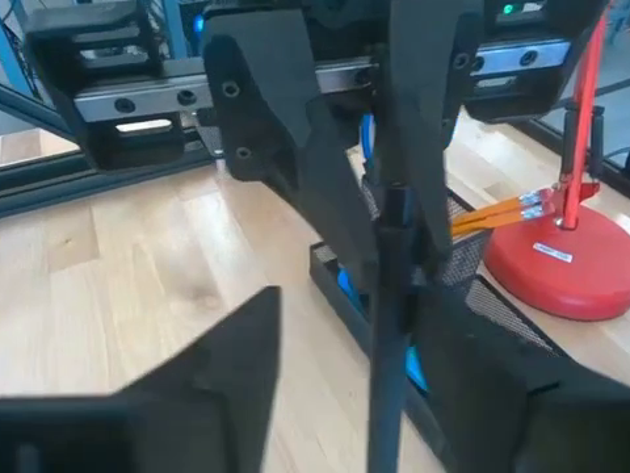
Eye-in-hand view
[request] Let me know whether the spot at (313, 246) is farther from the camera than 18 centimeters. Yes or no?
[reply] Yes
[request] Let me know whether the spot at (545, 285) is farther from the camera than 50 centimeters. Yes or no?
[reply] No
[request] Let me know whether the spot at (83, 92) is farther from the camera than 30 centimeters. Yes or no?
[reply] No
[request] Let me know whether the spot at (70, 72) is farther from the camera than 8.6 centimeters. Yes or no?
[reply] Yes
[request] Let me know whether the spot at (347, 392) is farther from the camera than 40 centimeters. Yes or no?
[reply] No
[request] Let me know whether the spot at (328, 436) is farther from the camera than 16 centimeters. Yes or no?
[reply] Yes
